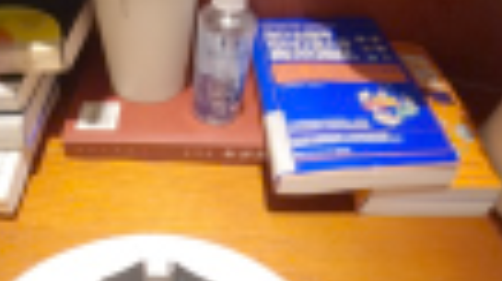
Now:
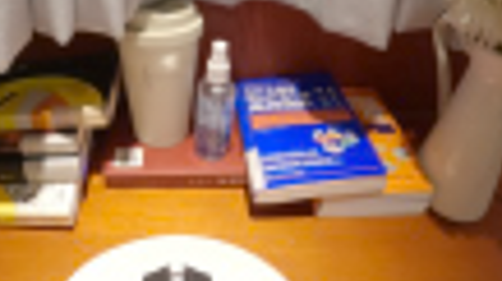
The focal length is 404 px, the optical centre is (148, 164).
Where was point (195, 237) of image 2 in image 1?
[187, 237]
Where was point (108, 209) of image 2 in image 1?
[66, 190]
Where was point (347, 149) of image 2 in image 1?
[406, 121]
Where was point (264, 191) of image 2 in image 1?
[291, 175]
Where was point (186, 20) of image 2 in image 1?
out of view
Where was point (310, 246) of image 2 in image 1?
[347, 258]
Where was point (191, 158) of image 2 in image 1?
[187, 121]
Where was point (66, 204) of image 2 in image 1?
[5, 182]
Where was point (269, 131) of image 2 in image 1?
[298, 88]
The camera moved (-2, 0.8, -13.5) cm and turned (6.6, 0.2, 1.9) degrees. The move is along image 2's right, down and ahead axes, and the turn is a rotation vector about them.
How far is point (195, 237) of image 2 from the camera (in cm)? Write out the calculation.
In image 1: (187, 237)
Lens distortion: small
Without the rotation = (187, 237) rotated by (-6.6, -0.2, -1.9) degrees = (190, 285)
Shift in y = 285 - 237 = 48 px
Pixels from centre = 285 - 164 = 121 px
Depth = (focal length * move down - pixels from centre * move ahead) / shift = (404 * 0.8 - 121 * (-13.5)) / 48 = (323.2 - (-1633.5)) / 48 = 1956.7 / 48 = 40.8 cm
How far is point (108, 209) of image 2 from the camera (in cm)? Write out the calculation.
In image 1: (66, 190)
Lens distortion: small
Without the rotation = (66, 190) rotated by (-6.6, -0.2, -1.9) degrees = (65, 240)
Shift in x = 65 - 108 = -43 px
Pixels from centre = 65 - 148 = -83 px
Depth = (focal length * move right - pixels from centre * move ahead) / shift = (404 * (-2) - (-83) * (-13.5)) / (-43) = (-808 - 1120.5) / (-43) = -1928.5 / (-43) = 44.8 cm
